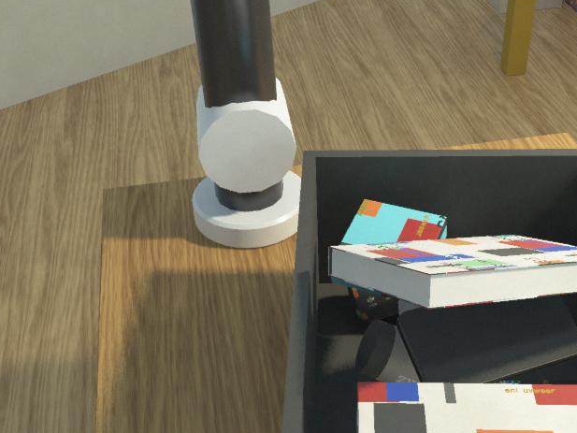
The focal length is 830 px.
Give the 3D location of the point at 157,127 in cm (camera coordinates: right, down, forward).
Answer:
(-40.4, -27.4, 256.4)

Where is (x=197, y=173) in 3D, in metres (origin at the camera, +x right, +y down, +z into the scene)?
(-0.256, -0.121, 2.345)

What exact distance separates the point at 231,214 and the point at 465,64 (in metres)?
2.019

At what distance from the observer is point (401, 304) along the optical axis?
69.0cm

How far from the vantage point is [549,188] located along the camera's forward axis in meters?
0.840

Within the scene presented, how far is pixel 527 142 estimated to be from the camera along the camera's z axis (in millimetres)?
1158

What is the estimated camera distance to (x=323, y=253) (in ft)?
2.973

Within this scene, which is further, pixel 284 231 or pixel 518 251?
pixel 284 231

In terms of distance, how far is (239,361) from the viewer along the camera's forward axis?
0.844m

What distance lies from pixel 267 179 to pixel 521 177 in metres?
0.281

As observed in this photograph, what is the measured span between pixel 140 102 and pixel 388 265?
220.4 centimetres

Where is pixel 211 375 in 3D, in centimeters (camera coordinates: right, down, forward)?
(-7.7, 15.9, 83.0)

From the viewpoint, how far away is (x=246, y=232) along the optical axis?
97.4cm

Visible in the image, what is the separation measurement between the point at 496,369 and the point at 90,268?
152.2 cm

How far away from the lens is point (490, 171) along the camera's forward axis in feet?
2.729

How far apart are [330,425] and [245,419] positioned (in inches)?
3.18

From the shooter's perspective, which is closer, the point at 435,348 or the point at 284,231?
the point at 435,348

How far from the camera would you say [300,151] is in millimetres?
2415

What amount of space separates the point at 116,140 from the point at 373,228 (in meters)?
1.855

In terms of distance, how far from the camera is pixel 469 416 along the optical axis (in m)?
0.559
